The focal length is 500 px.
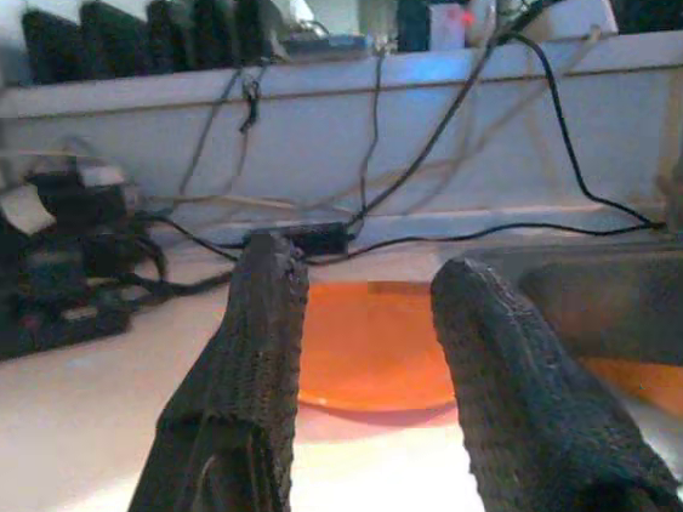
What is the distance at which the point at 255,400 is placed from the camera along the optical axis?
6.2 cm

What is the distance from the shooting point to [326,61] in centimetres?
57.5

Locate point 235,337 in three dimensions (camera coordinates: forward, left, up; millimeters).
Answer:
(71, 15, -12)

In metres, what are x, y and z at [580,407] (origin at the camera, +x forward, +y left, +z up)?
(0.061, -0.030, -0.019)

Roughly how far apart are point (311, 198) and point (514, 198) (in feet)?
0.855

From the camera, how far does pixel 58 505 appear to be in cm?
24.3

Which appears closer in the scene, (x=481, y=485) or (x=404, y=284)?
(x=481, y=485)

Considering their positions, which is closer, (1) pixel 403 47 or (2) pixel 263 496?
(2) pixel 263 496

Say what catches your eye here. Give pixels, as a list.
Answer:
- orange plate (380, 348)

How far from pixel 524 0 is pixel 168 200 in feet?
1.692

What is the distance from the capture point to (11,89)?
2.047 ft

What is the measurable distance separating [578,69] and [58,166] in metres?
0.659

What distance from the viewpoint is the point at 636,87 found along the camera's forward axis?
0.579 metres

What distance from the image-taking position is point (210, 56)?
0.657 metres

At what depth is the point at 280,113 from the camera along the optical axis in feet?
2.010

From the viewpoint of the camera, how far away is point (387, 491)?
237 mm

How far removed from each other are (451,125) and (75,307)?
453 millimetres

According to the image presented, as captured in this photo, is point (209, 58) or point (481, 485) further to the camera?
point (209, 58)
